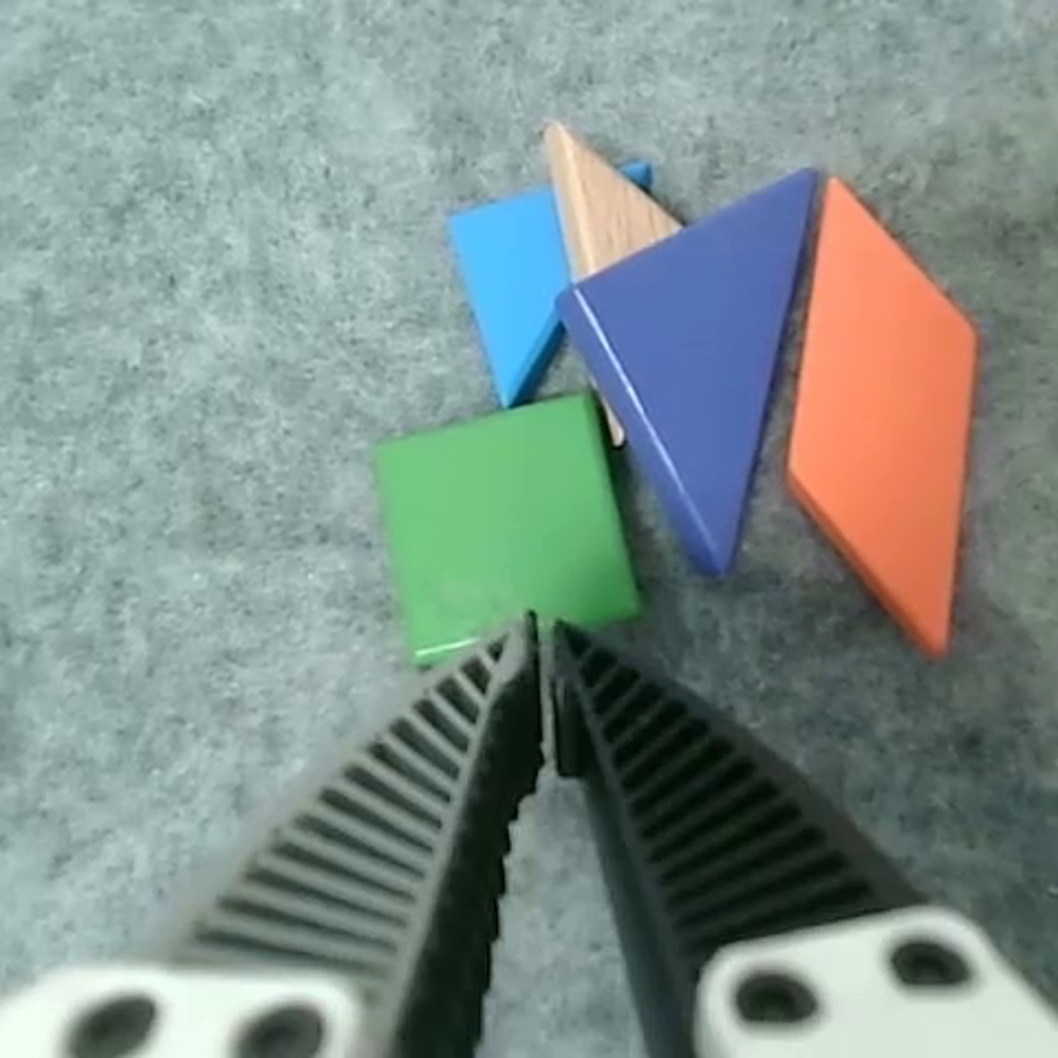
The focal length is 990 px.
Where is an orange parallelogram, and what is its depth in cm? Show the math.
Location: (884, 406)
Edge pixels: (793, 408), (971, 424)
Size in pixels = sqrt((971 - 793)^2 + (424 - 408)^2) = 179 px
True size: about 2.5 cm
Depth = focal length * true size / size in pixels = 990 * 2.5 / 179 = 13.8 cm
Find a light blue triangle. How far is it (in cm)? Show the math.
Location: (505, 278)
Edge pixels: (497, 202), (544, 365)
Size in pixels = sqrt((544 - 497)^2 + (365 - 202)^2) = 170 px
True size: about 2.8 cm
Depth = focal length * true size / size in pixels = 990 * 2.8 / 170 = 16.3 cm
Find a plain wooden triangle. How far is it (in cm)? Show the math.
Location: (600, 197)
Edge pixels: (562, 124), (627, 254)
Size in pixels = sqrt((627 - 562)^2 + (254 - 124)^2) = 145 px
True size: about 2.1 cm
Depth = focal length * true size / size in pixels = 990 * 2.1 / 145 = 14.3 cm
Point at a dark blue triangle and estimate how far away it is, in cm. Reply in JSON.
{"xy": [697, 353], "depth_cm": 14.3}
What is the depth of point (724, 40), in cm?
17.1
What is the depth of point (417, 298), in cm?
16.7
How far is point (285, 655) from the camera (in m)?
0.16
